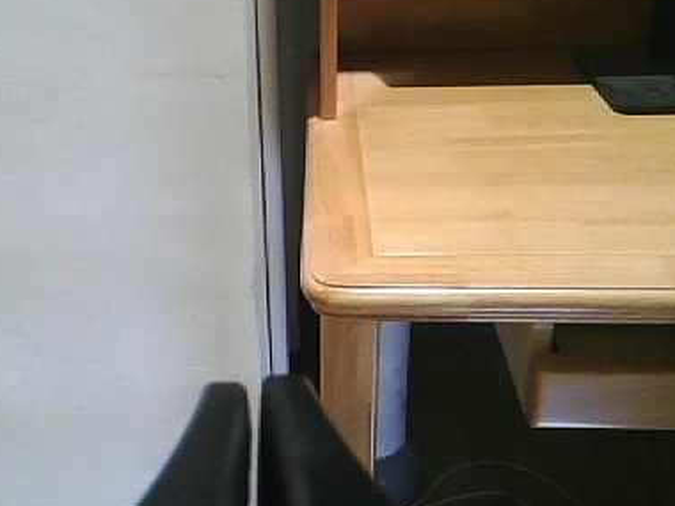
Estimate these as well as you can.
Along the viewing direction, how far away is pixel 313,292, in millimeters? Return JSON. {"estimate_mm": 555}
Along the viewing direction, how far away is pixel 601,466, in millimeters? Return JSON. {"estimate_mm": 1545}
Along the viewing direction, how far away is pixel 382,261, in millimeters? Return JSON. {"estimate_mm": 587}
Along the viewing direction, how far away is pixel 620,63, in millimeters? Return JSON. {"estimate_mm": 935}
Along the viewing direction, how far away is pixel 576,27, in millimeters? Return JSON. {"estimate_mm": 1020}
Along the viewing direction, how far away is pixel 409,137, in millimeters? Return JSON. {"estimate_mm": 783}
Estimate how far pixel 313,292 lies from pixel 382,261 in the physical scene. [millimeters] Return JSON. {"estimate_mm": 58}
